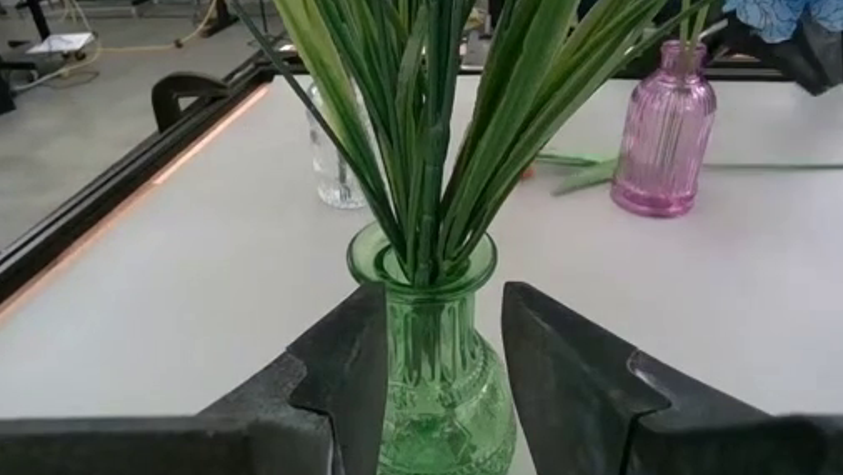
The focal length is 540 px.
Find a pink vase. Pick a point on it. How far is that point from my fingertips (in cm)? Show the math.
Where the fingertips would meet: pixel (445, 309), depth ≈ 11.0 cm
Pink vase: pixel (673, 99), depth ≈ 39.2 cm
Ahead = object depth − fingertip depth = 39.2 − 11.0 = 28.2 cm
Right of the fingertips ≈ 19.3 cm
Down from the fingertips ≈ -10.4 cm
Straight-line distance = √(ahead² + right² + down²) = √(28.2² + 19.3² + (-10.4)²) = 35.7 cm
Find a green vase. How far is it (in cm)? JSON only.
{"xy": [447, 450], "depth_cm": 19.5}
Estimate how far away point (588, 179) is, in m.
0.482
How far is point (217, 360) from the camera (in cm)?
32.6
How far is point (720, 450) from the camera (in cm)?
4.5
